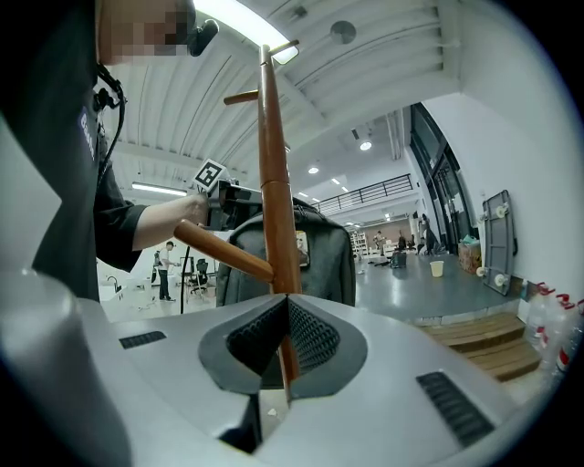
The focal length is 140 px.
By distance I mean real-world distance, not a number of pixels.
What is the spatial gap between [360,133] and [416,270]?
4392mm

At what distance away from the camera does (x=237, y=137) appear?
5.905 ft

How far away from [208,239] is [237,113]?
6.841 ft

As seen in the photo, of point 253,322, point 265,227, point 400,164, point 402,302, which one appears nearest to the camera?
point 253,322

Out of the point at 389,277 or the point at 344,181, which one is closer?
the point at 389,277

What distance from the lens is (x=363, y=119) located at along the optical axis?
1.390m

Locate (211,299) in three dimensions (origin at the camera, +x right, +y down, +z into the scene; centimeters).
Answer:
(-207.3, 177.2, 302.1)

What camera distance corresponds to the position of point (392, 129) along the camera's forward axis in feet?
10.986

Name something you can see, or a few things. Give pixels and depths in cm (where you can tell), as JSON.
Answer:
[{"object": "pole", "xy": [273, 181], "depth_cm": 13.6}, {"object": "backpack", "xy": [319, 259]}]

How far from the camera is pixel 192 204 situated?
264mm

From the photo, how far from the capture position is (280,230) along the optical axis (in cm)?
13.0

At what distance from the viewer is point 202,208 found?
271mm

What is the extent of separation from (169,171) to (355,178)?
6.270m

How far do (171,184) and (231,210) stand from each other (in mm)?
3570

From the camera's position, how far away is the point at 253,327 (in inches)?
2.71

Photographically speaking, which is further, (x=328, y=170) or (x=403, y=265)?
(x=328, y=170)

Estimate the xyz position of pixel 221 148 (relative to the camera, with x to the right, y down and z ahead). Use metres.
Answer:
(-1.175, -1.365, 1.940)

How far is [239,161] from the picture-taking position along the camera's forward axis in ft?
7.829
